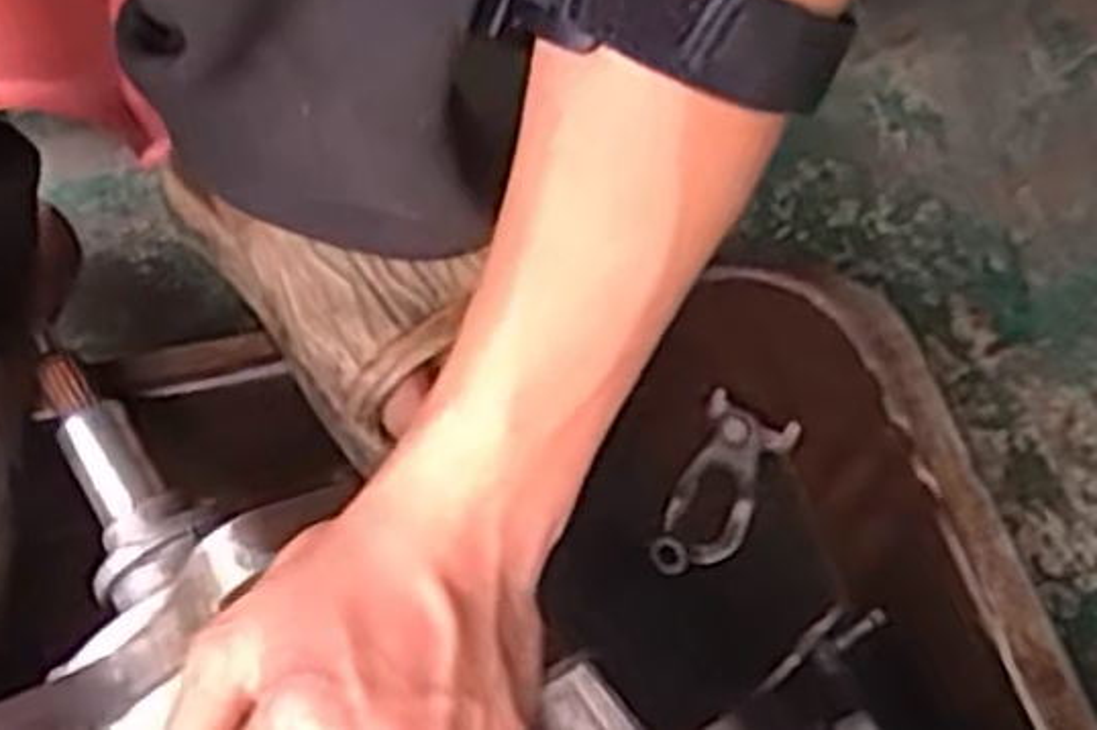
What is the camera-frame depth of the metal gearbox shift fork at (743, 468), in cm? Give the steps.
Edges: (751, 411), (675, 575)
Real size parallel to the image plane ≈ 7.9 cm
Apparent size = √((751 − 675)² + (575 − 411)²) = 181 px
Focal length ≈ 1410 px
Distance = focal length × real size ÷ apparent size = 1410 × 7.9 ÷ 181 = 61.5 cm
